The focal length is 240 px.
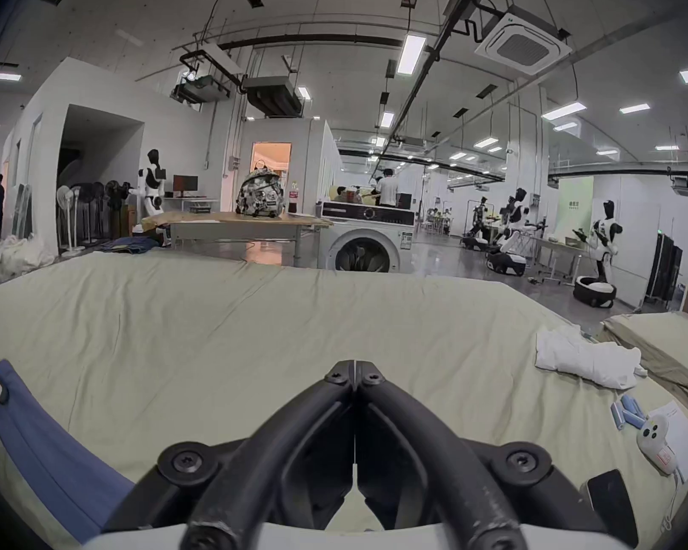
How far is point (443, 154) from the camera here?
24.245 ft

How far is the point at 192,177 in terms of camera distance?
470.3 cm

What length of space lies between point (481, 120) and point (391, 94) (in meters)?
3.27

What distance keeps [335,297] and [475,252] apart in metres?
6.18

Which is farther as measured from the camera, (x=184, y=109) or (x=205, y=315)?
(x=184, y=109)

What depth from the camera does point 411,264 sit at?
1523mm

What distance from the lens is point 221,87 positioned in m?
4.13

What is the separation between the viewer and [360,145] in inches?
309.64

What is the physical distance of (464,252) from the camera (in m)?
5.66

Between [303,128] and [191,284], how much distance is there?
21.088 feet

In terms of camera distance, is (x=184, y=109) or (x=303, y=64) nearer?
(x=184, y=109)

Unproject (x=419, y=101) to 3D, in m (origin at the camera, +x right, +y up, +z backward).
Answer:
(2.697, 6.215, -6.926)

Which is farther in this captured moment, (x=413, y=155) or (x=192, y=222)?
(x=413, y=155)

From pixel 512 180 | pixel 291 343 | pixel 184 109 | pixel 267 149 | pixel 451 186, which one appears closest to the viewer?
pixel 291 343

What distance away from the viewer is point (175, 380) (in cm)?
30.7

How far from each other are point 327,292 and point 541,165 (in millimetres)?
7326

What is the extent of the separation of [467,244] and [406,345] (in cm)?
674.6

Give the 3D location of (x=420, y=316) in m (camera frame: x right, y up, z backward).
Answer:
(0.203, -0.113, -0.622)

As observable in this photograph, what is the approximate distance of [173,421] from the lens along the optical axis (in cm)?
23.8

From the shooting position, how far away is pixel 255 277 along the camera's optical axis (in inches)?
31.75

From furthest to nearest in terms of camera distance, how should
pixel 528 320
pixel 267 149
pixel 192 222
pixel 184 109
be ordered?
pixel 267 149 > pixel 184 109 > pixel 192 222 > pixel 528 320

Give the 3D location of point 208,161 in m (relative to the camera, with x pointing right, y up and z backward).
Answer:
(-3.545, 2.860, -5.187)

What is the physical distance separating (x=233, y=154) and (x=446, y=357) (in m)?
6.91
